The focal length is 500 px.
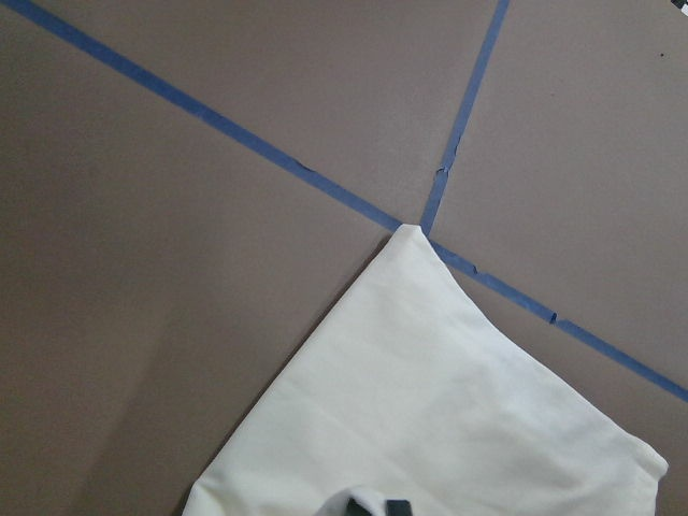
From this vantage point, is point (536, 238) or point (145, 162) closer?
point (145, 162)

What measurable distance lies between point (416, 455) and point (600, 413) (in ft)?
0.52

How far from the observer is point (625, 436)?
0.38 metres

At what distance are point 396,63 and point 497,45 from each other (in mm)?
105

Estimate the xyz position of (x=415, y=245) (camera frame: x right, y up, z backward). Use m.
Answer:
(0.047, 0.010, -0.332)

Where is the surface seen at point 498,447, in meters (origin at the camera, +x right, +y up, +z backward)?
(0.103, -0.126, -0.337)

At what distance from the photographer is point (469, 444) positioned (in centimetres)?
32.9

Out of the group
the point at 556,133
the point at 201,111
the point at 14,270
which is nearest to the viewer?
the point at 14,270

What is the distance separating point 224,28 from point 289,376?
22.5 cm

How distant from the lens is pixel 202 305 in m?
0.28

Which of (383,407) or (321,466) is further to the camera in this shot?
(383,407)

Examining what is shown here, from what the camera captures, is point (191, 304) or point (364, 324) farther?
point (364, 324)

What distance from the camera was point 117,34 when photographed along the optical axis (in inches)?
11.60

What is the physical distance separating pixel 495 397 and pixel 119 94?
30.4cm

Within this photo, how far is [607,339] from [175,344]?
32.7 cm

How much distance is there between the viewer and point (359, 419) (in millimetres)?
303

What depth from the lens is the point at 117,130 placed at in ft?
0.93

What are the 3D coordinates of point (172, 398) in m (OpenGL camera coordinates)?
(-0.092, -0.073, -0.266)

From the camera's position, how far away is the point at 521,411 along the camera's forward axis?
0.35 metres

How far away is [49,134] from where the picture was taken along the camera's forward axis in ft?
0.88

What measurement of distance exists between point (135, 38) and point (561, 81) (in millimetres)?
347

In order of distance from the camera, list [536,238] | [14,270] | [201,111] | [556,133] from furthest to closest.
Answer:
1. [556,133]
2. [536,238]
3. [201,111]
4. [14,270]

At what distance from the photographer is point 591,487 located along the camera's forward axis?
0.36m
